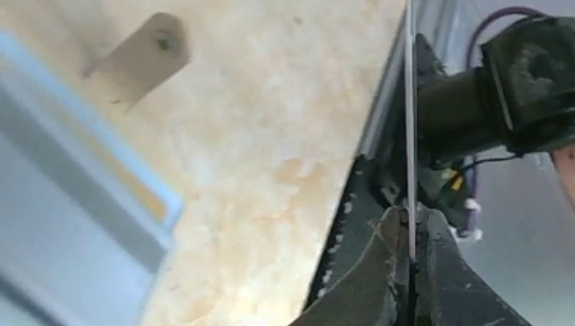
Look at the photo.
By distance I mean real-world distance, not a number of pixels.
**Question:** Distance of pixel (146, 98) relative to pixel (539, 316)?
**Answer:** 488 millimeters

**Question:** What's the z-distance of pixel (289, 267) from the camera?
**Answer:** 340 millimeters

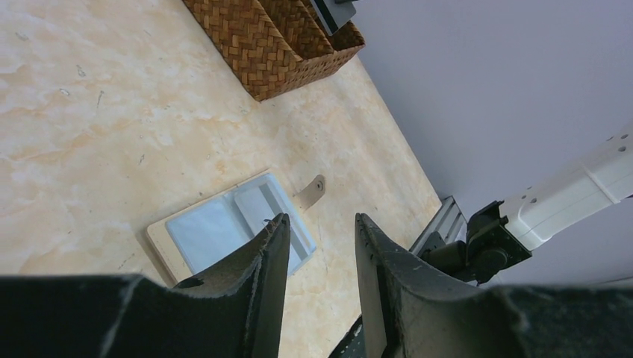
**Question:** Distance of pixel (453, 217) relative to pixel (245, 36)?
**Answer:** 587 millimeters

**Question:** What's the z-distance of pixel (234, 256) from the camera?
**Answer:** 94 millimeters

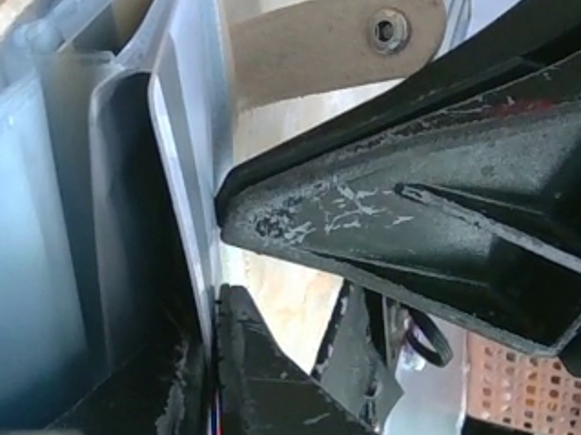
**Question:** Distance of pixel (40, 79) relative to pixel (115, 197)?
**Answer:** 20 millimeters

**Question:** What's the z-distance of pixel (66, 90) from the camera?
**Answer:** 106 millimeters

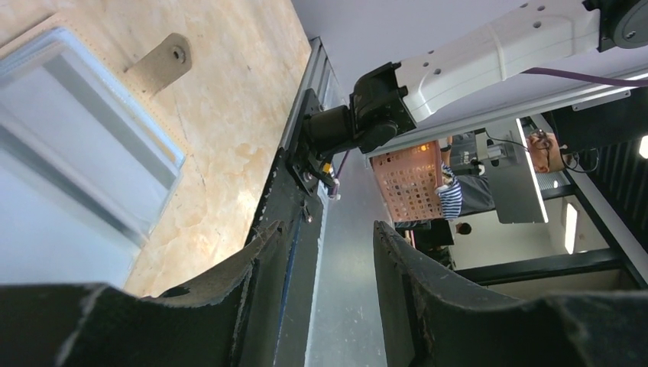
**Question:** Distance of pixel (374, 193) relative to pixel (244, 82)?
**Answer:** 537 millimeters

**Question:** What's the z-distance of pixel (21, 274) from the camera?
**Answer:** 129 millimeters

